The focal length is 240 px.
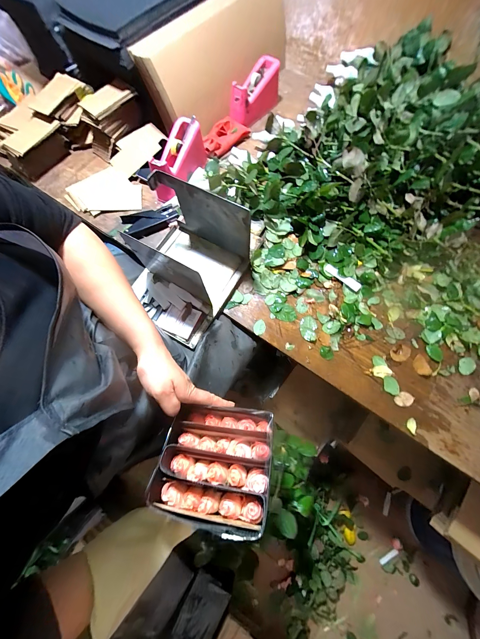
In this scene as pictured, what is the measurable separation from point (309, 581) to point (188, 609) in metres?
0.467

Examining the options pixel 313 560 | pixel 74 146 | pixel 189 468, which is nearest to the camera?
pixel 189 468

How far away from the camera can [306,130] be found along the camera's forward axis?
0.640m

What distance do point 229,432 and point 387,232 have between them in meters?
0.595

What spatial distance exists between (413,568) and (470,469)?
0.990 m

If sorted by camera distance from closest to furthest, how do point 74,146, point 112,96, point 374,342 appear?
point 374,342
point 112,96
point 74,146

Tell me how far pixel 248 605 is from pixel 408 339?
122.4cm

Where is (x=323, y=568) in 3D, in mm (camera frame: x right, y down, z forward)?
(339, 1017, 961)

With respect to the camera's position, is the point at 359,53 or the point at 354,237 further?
the point at 359,53

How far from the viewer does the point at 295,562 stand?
0.991 m

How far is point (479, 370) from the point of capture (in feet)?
1.641

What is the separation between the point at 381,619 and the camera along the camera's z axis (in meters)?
0.938

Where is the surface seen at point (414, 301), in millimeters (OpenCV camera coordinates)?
(404, -41, 544)

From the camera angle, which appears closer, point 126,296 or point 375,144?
point 126,296

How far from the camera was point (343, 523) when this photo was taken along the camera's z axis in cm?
102.1

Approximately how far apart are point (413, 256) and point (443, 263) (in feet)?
0.206

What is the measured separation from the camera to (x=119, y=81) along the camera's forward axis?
639 millimetres

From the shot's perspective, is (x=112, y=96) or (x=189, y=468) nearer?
(x=189, y=468)

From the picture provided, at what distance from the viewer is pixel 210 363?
0.491 meters

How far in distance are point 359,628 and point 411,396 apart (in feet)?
3.803

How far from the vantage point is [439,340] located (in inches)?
20.29

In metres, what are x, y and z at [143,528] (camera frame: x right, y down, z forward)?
(-0.144, 0.312, 0.352)

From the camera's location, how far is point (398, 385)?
1.607 feet
